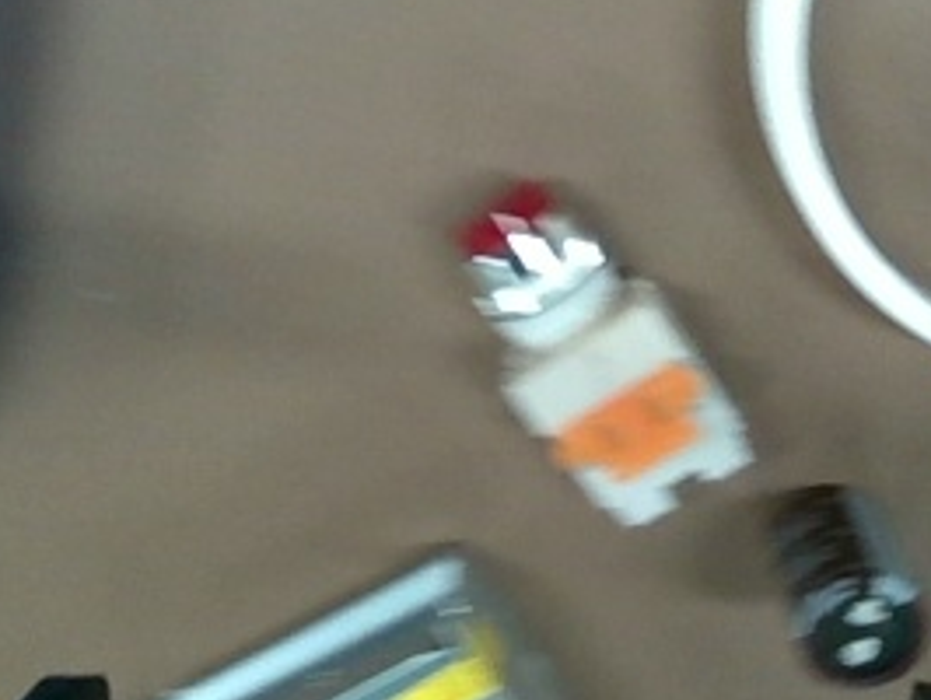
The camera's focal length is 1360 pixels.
Query: check: width of the capacitor near (852, 596) < 0.01 m?
Result: no
